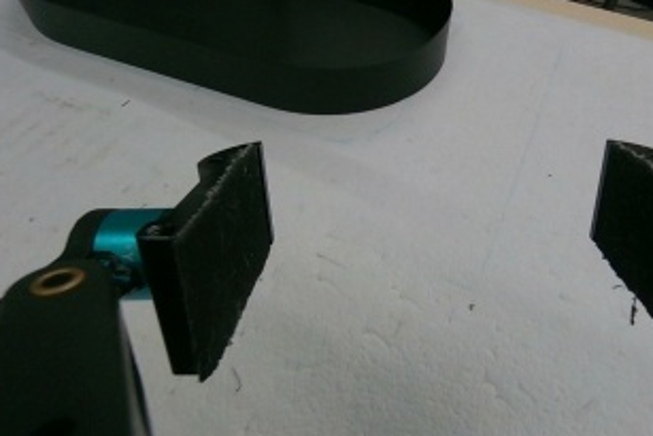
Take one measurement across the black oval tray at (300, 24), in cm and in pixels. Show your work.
Real size ≈ 25.5 cm
Opposite edges: (37, 26), (447, 26)
Size in the image = 447 − 37 = 410 px
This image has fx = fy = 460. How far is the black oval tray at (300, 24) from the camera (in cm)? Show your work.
Distance from the camera = focal length × real size ÷ size in the image = 460 × 25.5 ÷ 410 = 28.6 cm
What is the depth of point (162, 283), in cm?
7.2
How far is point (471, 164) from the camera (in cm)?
23.4
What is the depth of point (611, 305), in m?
0.184
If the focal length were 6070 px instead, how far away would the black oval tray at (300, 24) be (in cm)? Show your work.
Distance from the camera = focal length × real size ÷ size in the image = 6070 × 25.5 ÷ 410 = 377.5 cm
